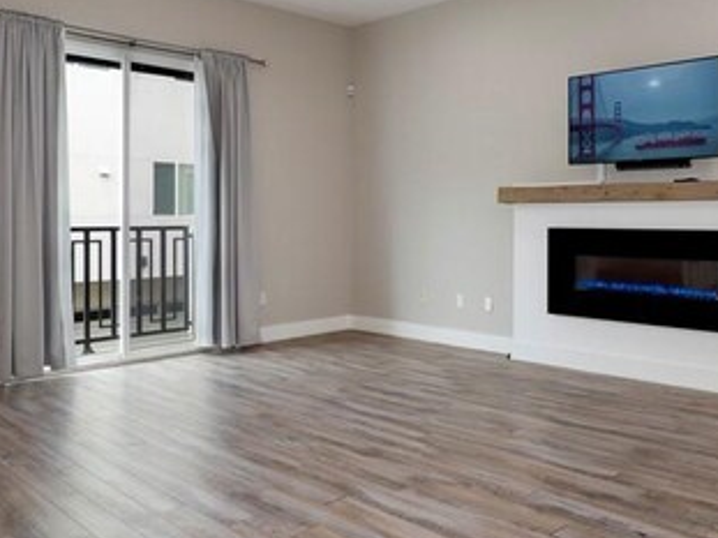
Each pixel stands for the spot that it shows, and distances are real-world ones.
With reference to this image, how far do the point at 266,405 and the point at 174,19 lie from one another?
11.0 ft

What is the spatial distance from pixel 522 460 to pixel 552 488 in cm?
34

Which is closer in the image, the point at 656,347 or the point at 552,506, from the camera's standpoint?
the point at 552,506

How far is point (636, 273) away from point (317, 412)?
2.33 metres

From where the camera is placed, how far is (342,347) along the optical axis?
608cm

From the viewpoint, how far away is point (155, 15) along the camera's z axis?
5.66 meters

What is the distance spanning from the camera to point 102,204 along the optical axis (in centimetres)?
618

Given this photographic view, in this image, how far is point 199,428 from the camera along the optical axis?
3.88 m

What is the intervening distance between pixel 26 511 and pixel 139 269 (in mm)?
3504

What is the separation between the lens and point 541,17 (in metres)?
5.20

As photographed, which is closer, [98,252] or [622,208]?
[622,208]

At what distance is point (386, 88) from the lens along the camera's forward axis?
655cm

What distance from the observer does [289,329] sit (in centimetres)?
663

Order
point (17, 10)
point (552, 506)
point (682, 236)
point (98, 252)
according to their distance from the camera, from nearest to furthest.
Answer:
point (552, 506) → point (682, 236) → point (17, 10) → point (98, 252)

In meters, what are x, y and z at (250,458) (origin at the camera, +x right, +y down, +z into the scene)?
(-0.48, 0.87, 3.37)

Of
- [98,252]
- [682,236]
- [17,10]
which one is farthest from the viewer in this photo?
[98,252]

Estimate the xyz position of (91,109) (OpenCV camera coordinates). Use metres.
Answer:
(-2.14, -1.32, 5.90)

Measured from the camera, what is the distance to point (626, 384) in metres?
4.45

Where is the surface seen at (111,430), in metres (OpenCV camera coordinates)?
(-1.26, 0.83, 3.90)

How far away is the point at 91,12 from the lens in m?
5.34

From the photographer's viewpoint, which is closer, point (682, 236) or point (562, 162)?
point (682, 236)

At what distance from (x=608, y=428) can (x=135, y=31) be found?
4.57 m

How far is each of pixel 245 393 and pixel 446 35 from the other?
3510 millimetres
